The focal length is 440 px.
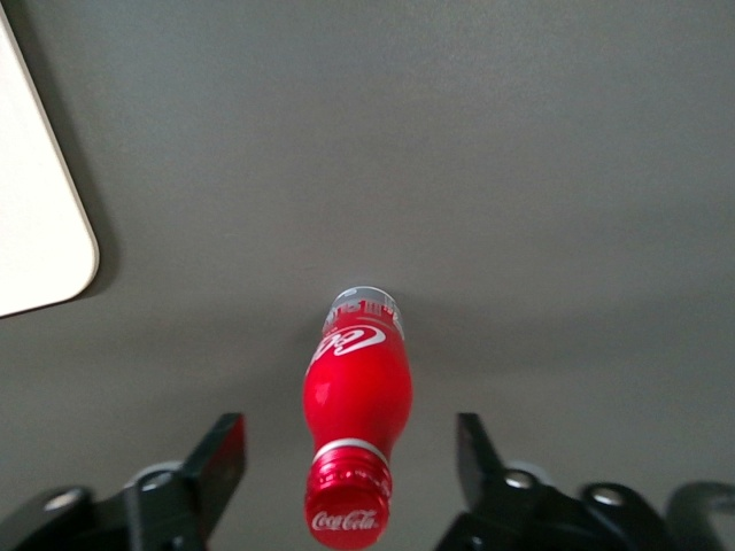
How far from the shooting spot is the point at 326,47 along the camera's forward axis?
26.6 centimetres

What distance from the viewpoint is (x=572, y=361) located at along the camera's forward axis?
31.5cm

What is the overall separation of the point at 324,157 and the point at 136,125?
0.119 metres

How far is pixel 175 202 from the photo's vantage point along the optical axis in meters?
0.284

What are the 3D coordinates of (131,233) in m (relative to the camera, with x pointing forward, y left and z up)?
(0.288, 0.158, 0.028)

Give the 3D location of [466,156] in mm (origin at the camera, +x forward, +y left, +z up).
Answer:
(282, -60, 76)

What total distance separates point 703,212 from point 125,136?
14.92 inches

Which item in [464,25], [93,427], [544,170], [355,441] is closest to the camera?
[355,441]

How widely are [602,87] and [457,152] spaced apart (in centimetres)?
9.8

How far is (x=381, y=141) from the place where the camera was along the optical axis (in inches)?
10.99

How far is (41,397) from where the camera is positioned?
1.024 ft

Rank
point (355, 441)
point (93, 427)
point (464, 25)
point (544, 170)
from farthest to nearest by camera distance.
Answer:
point (93, 427)
point (544, 170)
point (464, 25)
point (355, 441)

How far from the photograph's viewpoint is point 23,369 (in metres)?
0.307

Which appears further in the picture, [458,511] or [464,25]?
[458,511]

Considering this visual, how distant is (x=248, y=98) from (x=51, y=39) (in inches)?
4.71

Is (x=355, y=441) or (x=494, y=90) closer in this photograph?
(x=355, y=441)

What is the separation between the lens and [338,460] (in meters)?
0.135

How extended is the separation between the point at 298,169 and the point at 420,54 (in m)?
0.103

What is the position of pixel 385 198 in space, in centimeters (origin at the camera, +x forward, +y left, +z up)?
(28.7, -0.8, 5.1)

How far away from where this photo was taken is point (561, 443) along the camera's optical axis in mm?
329

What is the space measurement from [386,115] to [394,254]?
0.088 metres

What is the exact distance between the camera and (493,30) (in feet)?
0.872

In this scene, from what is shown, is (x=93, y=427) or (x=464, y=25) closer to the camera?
(x=464, y=25)
